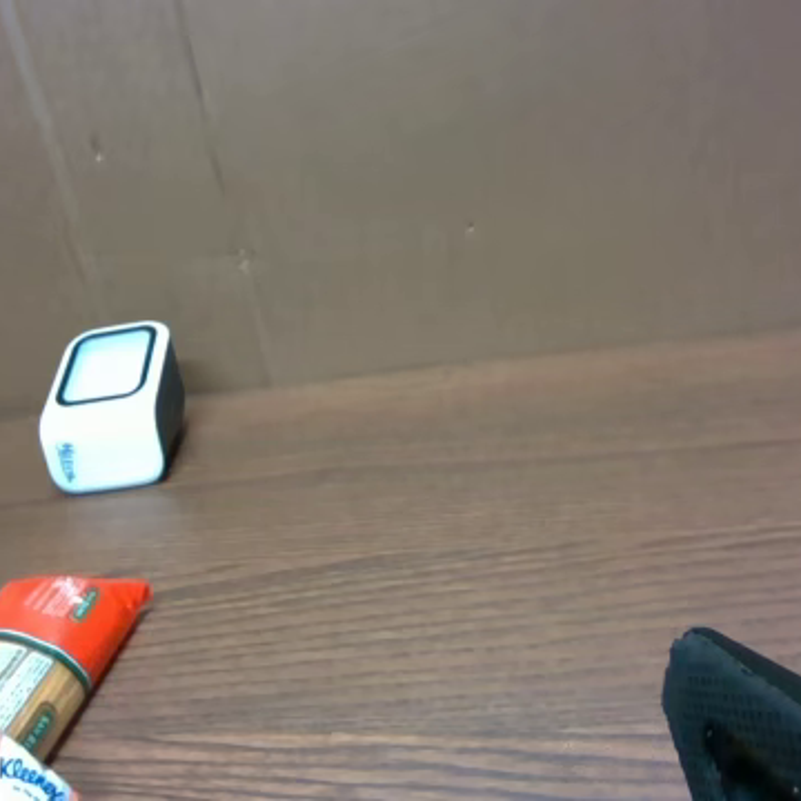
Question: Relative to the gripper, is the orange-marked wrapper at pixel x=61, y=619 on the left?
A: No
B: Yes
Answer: B

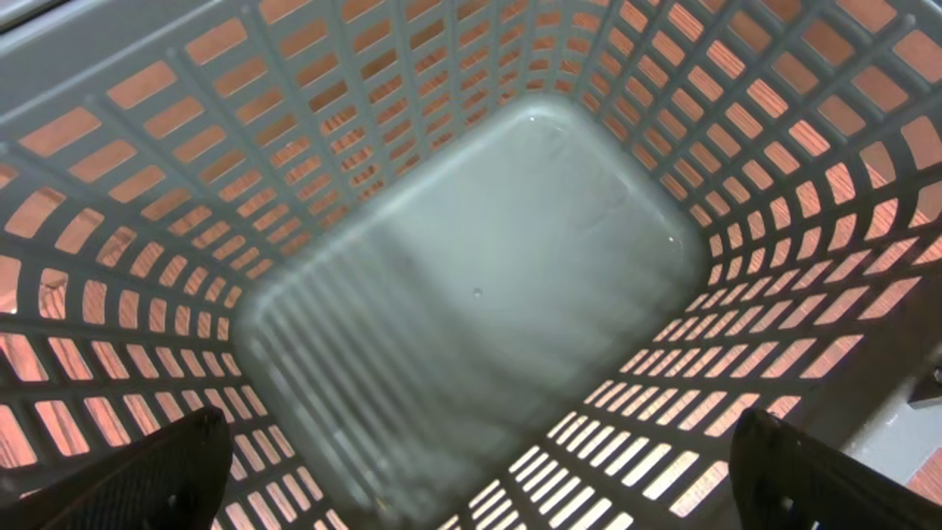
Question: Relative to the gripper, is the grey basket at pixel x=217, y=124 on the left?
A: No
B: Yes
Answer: B

